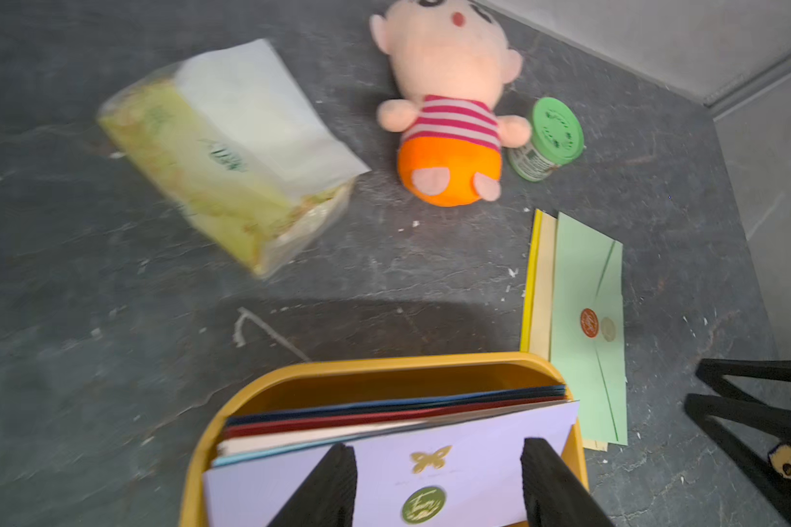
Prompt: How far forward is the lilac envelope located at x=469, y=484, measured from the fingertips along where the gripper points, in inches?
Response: 2.8 inches

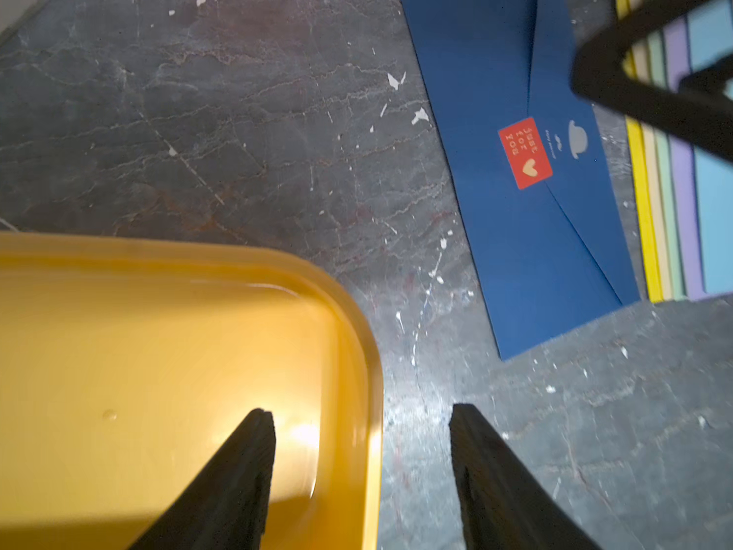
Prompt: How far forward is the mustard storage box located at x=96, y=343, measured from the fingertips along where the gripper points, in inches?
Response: 2.5 inches

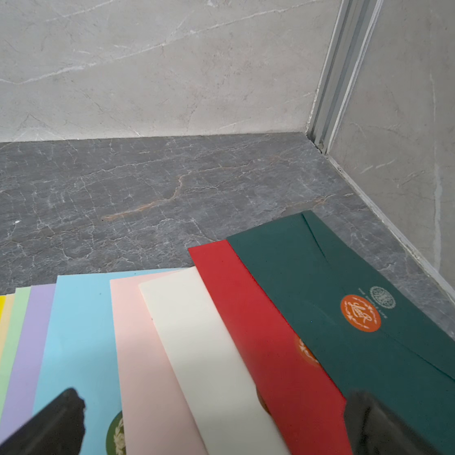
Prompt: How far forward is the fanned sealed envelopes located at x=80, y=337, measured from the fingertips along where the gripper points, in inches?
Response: 3.3 inches

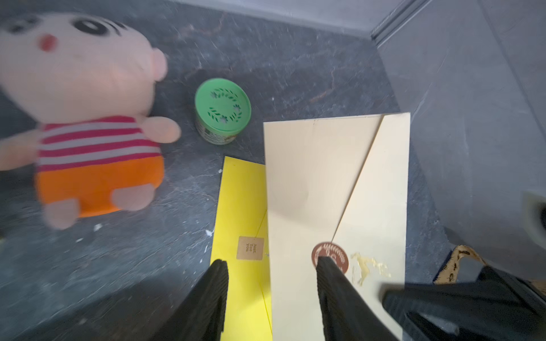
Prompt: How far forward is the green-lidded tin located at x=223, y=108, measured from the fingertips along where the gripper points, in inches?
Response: 7.0 inches

